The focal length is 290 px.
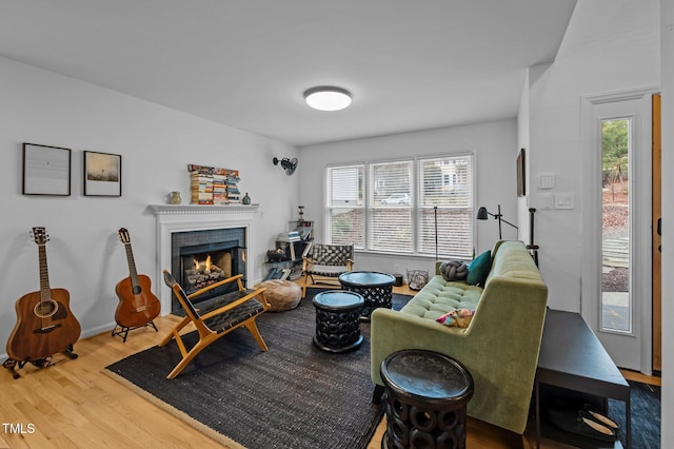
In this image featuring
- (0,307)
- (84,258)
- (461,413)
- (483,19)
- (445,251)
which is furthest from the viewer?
(445,251)

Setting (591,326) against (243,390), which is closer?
(243,390)

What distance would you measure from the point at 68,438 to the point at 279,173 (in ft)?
14.0

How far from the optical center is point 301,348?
267cm

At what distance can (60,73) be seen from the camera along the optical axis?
2.68m

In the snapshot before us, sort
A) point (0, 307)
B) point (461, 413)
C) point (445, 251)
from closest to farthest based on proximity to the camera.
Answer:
point (461, 413), point (0, 307), point (445, 251)

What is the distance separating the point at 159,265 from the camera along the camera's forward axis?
346 centimetres

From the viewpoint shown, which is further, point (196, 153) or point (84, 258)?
point (196, 153)

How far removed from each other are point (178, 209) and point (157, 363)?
1852 mm

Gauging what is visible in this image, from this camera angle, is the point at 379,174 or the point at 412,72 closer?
the point at 412,72

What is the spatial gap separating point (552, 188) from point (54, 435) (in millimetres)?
3848

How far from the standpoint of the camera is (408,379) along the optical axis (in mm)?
1423

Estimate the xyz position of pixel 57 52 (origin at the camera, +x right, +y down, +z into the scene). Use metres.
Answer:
(-2.21, -1.36, 2.33)

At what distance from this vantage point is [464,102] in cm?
347

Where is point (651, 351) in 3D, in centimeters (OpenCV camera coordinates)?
(246, 99, 229)

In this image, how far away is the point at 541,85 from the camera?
8.33 ft

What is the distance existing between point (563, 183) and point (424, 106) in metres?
1.77

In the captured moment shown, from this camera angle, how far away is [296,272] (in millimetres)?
5250

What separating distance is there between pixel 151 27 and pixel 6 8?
79 centimetres

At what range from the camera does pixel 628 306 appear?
2395 mm

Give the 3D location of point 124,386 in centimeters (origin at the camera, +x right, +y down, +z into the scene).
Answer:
(-152, 116, 211)

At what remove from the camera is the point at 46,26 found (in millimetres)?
2008

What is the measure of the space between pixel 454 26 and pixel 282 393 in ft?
9.14
